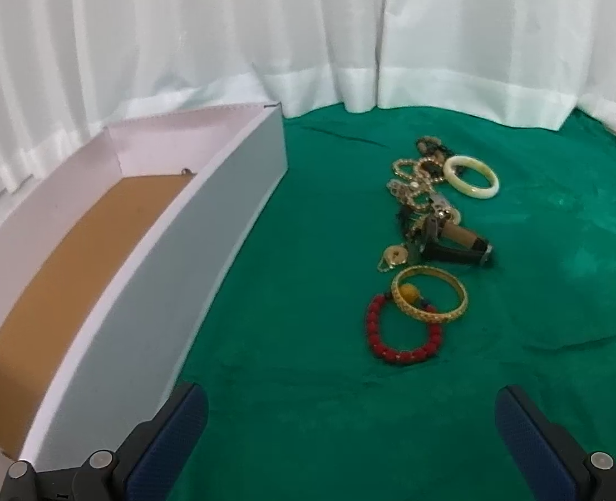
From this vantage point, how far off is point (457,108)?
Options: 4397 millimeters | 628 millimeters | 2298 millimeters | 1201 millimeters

628 millimeters

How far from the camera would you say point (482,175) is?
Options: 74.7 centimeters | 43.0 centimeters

43.0 centimeters

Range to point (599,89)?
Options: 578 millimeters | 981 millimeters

578 millimeters

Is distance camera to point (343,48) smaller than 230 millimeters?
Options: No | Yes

No

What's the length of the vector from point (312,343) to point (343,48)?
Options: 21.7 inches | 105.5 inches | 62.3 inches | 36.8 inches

21.7 inches

